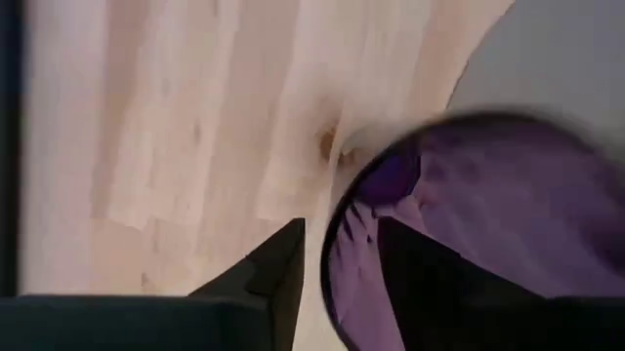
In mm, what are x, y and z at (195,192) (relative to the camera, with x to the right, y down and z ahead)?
(-93, 11, 247)

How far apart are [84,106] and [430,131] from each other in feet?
0.85

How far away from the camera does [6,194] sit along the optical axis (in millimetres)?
241

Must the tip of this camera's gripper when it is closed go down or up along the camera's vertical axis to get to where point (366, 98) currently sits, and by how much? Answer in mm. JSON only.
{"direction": "up", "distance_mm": 77}

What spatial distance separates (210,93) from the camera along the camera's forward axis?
0.23 m

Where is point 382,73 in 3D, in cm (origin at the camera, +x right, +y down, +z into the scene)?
(4.8, -7.5, 22.5)

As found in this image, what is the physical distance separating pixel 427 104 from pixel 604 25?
0.422 ft

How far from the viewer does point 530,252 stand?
0.808 feet

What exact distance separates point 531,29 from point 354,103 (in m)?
0.13

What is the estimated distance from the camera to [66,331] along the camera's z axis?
3.5 centimetres

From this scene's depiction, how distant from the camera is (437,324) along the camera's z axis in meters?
0.07

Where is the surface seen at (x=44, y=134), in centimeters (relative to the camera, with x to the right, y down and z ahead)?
(-20.6, -3.4, 23.8)

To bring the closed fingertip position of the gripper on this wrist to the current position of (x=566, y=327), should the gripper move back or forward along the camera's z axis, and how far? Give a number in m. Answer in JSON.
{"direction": "back", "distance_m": 0.073}

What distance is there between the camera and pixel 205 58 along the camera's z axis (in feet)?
0.74

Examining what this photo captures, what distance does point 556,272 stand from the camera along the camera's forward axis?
24.8 cm

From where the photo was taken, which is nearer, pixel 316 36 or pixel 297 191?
pixel 316 36

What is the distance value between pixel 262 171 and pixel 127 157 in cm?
10.4

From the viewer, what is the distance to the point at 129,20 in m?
0.22

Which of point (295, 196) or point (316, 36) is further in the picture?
point (295, 196)

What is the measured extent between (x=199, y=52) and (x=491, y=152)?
225mm

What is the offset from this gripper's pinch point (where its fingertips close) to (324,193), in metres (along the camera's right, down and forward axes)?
(-0.003, -0.007, 0.135)

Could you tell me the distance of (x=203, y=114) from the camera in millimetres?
233

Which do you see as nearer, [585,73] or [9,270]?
[585,73]

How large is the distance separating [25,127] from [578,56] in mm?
408

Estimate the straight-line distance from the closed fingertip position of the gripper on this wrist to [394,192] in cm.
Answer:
14.1
